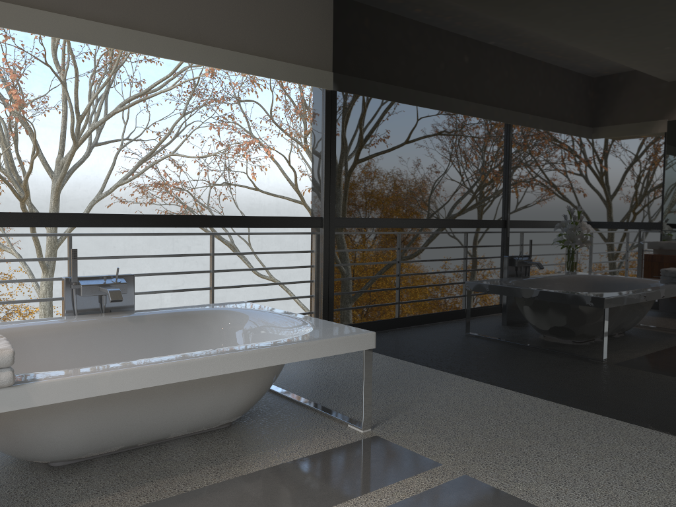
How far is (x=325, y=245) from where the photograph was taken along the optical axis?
16.8 ft

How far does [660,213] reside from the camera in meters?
3.00

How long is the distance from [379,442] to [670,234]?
180cm

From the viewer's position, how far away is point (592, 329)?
329 cm

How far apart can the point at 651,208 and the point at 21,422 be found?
307 cm

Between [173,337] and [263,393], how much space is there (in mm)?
781

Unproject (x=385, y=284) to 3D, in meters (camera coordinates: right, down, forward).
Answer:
(0.37, 0.29, 4.60)

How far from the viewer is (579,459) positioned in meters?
2.66

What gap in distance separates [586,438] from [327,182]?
2.98 m

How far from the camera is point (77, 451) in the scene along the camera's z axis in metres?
2.44

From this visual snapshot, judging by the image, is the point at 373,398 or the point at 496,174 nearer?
the point at 373,398

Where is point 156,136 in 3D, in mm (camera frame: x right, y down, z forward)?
(-1828, -1112, 5885)

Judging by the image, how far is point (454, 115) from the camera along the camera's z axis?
4.03 metres

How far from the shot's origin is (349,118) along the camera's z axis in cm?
490

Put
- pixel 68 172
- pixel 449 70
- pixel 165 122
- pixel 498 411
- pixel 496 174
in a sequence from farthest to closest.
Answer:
pixel 68 172 > pixel 165 122 > pixel 449 70 > pixel 496 174 > pixel 498 411

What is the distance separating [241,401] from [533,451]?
4.59 ft

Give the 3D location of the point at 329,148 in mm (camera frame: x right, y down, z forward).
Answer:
(-78, -860, 5095)

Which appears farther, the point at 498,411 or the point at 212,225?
the point at 212,225

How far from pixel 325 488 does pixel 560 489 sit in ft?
3.10

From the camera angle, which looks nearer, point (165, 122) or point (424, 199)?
point (424, 199)

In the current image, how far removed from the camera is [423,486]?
7.76 feet

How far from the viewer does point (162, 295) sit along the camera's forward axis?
5.72 m

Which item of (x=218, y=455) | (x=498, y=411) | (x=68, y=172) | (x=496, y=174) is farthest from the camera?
(x=68, y=172)
